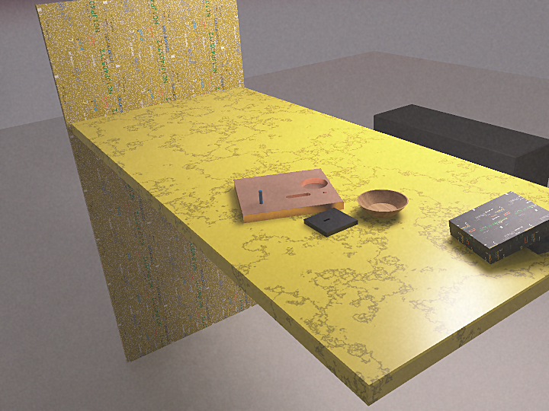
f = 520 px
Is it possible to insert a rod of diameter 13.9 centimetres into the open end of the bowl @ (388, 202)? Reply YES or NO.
NO
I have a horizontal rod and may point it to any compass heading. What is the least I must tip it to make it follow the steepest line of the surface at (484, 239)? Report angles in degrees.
14
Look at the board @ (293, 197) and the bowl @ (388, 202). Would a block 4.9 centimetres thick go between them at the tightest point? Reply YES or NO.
NO
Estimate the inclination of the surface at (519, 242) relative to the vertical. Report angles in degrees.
0
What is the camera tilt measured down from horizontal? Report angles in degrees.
27
